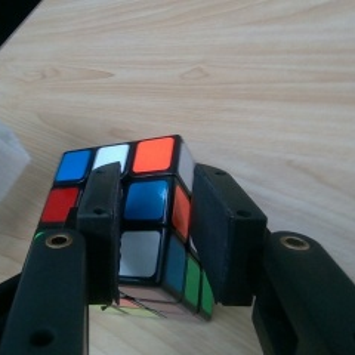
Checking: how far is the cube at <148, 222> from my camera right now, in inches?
The depth is 3.7 inches.
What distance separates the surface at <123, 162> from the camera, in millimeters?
Looks like 121 millimeters.
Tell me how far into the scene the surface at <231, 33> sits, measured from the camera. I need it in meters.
0.230 meters or so.
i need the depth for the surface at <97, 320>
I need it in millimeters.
It's 146 millimeters away.
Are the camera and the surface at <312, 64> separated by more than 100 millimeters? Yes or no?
Yes
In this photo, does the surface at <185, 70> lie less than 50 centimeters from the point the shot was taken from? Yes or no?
Yes
